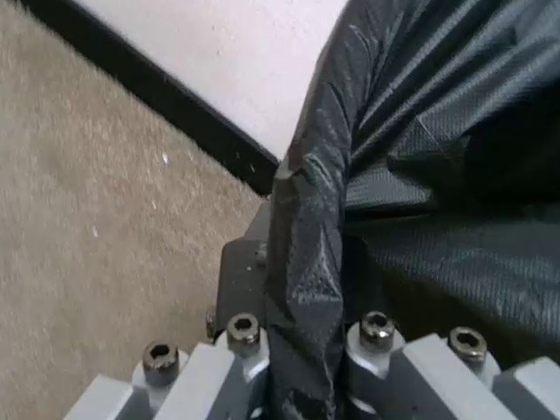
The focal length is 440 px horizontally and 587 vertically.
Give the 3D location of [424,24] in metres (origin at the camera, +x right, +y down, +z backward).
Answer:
(0.049, -0.047, -0.149)

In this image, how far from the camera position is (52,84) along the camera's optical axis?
20.31 inches

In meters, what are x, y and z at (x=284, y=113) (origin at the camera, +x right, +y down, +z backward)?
(0.005, -0.094, -0.567)

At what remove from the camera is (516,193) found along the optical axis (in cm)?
18.6

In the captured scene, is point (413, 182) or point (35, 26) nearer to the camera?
point (413, 182)

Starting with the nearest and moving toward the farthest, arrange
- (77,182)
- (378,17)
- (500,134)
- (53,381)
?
(378,17) → (500,134) → (53,381) → (77,182)

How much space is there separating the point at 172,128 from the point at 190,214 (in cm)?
10.5

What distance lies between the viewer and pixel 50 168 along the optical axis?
0.464 meters

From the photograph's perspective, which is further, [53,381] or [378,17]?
[53,381]

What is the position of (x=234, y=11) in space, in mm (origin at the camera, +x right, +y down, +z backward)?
(-53, -176, -507)

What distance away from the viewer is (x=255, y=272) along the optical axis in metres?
0.122

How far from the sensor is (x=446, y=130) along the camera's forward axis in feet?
0.541

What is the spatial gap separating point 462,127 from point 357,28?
0.193ft

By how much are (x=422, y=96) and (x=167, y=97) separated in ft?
1.529

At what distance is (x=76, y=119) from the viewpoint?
512 millimetres

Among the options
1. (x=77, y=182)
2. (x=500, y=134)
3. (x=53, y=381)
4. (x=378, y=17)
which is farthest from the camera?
(x=77, y=182)

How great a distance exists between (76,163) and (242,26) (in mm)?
228

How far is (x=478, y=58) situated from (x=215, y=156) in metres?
0.476

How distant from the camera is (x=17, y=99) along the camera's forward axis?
1.574ft

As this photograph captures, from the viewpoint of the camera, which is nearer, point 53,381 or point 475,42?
point 475,42

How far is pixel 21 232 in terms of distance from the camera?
0.416 metres

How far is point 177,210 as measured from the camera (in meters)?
0.536

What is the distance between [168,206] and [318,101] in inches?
17.11
